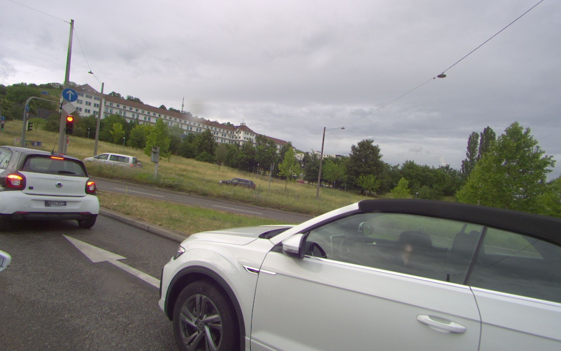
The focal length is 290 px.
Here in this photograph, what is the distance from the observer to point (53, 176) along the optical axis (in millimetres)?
5550

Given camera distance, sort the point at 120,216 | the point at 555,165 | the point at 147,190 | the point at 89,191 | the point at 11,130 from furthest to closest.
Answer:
the point at 11,130 → the point at 555,165 → the point at 147,190 → the point at 120,216 → the point at 89,191

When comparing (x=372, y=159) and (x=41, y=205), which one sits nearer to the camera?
(x=41, y=205)

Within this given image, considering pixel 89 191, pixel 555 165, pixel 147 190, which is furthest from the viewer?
pixel 555 165

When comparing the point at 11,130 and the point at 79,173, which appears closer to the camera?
the point at 79,173

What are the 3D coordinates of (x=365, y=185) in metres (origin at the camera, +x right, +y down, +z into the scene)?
(19.76, 0.50, 68.22)

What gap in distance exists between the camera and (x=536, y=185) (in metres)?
24.2

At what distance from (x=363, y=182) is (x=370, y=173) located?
371cm

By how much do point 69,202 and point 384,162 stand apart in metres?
78.1

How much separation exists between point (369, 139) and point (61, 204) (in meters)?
78.1

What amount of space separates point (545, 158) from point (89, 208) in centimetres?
3279

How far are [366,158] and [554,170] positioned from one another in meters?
50.3

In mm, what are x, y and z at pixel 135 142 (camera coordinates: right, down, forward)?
(-37806, -10157, 74566)

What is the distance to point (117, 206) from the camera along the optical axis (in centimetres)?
955

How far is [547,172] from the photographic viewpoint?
2423 centimetres

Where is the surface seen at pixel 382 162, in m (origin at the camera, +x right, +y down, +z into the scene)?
(26.68, -5.34, 76.75)

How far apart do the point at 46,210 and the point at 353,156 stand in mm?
76224

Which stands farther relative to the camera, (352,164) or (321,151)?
(352,164)

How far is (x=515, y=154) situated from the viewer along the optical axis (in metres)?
25.8

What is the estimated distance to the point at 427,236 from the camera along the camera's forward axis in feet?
6.55

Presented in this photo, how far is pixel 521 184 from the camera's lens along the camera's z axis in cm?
2760

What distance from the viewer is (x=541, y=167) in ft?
80.1

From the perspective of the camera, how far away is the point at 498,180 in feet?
86.5
